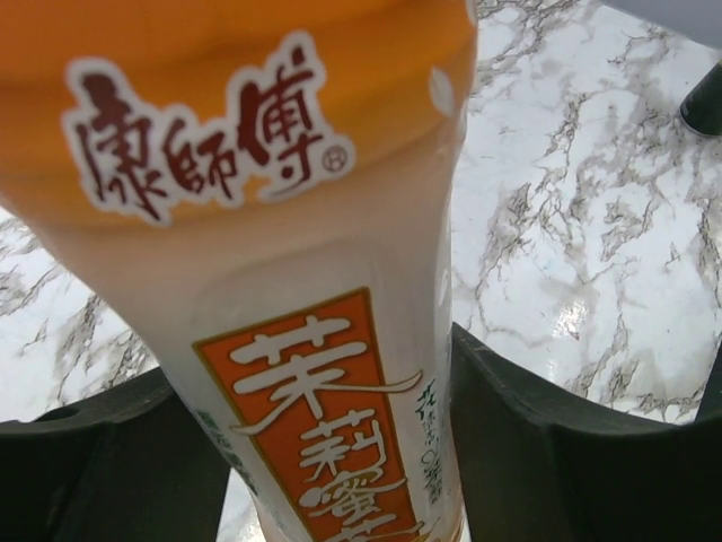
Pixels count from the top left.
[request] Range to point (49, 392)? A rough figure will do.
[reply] 35cm
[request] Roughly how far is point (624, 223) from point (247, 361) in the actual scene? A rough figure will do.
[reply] 44cm
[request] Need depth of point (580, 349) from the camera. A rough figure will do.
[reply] 37cm
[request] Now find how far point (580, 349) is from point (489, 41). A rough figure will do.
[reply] 36cm
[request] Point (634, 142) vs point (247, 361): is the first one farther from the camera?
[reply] yep
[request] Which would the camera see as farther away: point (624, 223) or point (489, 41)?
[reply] point (489, 41)
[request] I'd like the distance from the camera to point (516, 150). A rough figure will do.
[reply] 45cm
